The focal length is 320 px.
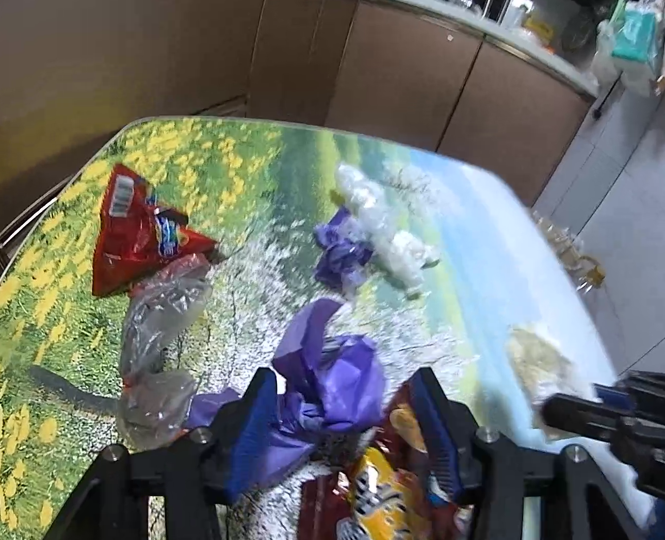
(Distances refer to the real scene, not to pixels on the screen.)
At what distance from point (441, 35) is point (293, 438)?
118.2cm

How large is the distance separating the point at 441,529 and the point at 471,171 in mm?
468

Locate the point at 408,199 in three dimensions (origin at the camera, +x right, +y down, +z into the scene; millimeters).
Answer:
(81, -76, 329)

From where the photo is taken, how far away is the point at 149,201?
0.586 ft

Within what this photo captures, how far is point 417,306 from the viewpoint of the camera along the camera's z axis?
0.225 meters

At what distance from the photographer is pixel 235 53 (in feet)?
1.591

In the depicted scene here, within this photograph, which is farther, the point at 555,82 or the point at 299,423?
the point at 555,82

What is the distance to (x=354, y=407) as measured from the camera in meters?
0.122

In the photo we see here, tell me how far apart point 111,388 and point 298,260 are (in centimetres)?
15.4

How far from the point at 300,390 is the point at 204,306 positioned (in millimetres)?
84

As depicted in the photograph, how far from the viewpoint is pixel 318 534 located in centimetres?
9.0

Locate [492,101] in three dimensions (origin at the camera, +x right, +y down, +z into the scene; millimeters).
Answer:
(551, -602, 897)

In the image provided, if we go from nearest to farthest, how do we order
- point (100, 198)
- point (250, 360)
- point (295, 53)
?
point (250, 360) → point (100, 198) → point (295, 53)

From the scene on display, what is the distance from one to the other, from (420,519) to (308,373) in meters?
0.073

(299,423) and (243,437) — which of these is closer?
(243,437)

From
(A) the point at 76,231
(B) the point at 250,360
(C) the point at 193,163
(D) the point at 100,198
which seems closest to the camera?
(B) the point at 250,360

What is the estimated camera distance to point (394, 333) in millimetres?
204

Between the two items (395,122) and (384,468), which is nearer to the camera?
(384,468)

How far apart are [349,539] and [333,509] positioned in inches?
0.56

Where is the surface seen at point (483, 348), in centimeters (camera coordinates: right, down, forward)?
(11.1, 5.7, 20.9)

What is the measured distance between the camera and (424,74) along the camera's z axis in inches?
36.72

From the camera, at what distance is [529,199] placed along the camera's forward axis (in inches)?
41.94

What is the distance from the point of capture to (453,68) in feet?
2.887
